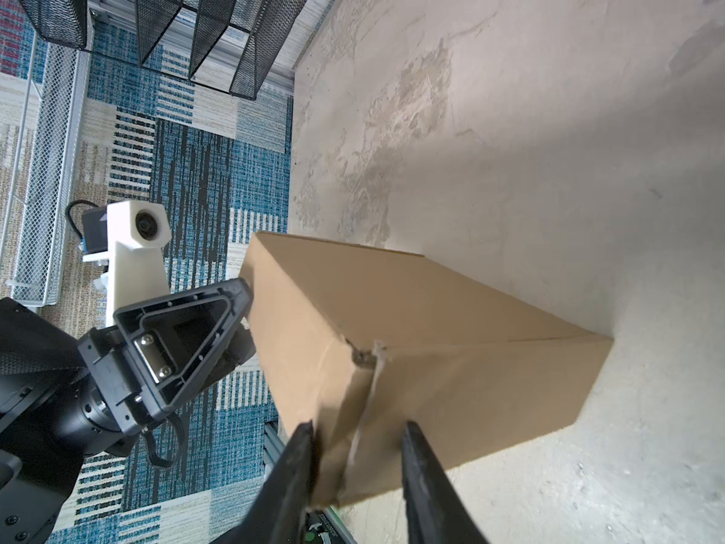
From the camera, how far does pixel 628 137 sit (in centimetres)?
16.0

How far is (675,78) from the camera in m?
0.146

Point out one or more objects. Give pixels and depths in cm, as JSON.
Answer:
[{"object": "box", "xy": [445, 352], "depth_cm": 9.7}]

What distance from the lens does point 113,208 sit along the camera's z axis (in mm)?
211

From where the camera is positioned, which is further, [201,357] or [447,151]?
[447,151]

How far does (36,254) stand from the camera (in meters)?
0.461

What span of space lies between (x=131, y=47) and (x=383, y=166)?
1.911 feet

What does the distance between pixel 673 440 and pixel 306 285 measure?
177 millimetres

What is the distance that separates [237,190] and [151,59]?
271 mm

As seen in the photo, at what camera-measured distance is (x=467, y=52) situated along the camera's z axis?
0.829 feet

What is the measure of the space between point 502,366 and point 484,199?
0.149m

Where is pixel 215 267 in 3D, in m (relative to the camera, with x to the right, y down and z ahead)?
(-0.304, -0.010, 0.628)

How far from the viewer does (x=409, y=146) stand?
309 mm

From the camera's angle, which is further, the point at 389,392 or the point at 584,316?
the point at 584,316

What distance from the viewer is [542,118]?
19.8cm

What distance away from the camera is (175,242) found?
589 millimetres

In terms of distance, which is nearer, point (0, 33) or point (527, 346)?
point (527, 346)

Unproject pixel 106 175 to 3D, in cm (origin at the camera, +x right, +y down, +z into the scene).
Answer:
(-45.9, -16.3, 53.8)
